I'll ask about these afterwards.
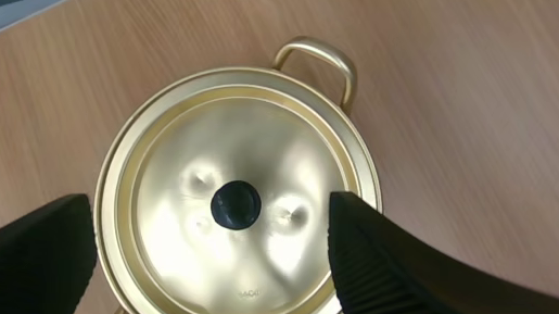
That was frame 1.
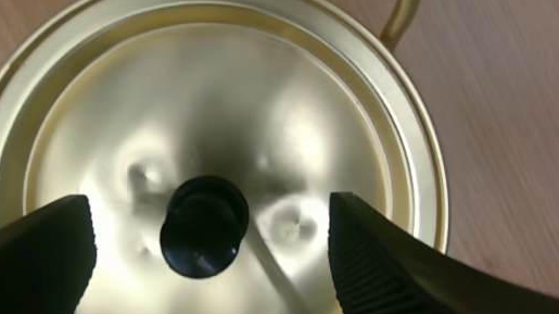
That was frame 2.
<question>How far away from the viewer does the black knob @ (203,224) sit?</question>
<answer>around 0.12 m</answer>
